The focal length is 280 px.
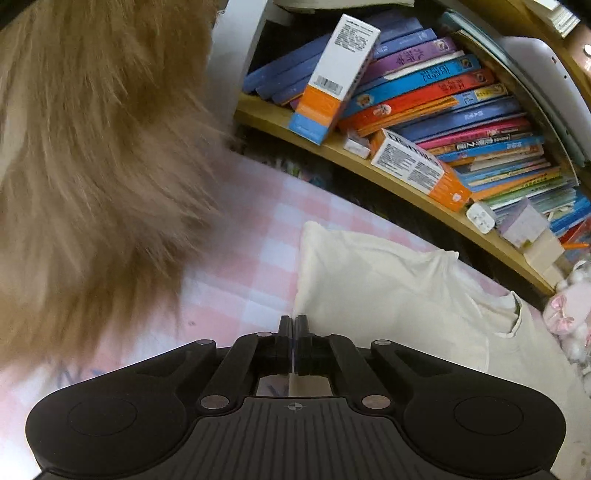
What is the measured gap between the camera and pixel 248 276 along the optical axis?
0.182 metres

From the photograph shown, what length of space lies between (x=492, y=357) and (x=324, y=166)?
0.287m

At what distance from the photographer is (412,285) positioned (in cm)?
23.4

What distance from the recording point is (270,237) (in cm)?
21.4

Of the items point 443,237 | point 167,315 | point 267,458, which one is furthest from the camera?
point 443,237

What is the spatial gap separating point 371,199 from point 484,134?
18.9cm

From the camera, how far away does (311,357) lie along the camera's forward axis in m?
0.099

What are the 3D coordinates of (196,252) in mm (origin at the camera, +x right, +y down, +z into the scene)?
(-67, -2, 178)

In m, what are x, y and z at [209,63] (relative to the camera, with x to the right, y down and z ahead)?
(-0.086, -0.190, 0.217)

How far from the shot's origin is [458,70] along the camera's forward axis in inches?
9.41

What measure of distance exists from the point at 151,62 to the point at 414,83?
0.301 metres

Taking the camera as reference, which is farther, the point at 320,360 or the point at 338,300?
the point at 338,300

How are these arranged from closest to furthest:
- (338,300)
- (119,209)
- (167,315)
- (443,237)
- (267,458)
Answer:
(267,458) < (119,209) < (167,315) < (338,300) < (443,237)

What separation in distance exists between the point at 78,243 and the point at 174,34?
101 millimetres

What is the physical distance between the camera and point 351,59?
0.207 metres

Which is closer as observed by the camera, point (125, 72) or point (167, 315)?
point (125, 72)

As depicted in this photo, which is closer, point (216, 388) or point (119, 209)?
point (216, 388)

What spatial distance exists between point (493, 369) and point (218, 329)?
0.251 m

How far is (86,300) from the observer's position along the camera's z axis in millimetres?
110

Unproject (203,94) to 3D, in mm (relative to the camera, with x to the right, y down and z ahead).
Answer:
(-51, -88, 127)

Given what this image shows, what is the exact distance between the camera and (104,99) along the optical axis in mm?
71

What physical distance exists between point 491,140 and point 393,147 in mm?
160

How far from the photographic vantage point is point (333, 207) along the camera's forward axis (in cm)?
27.7
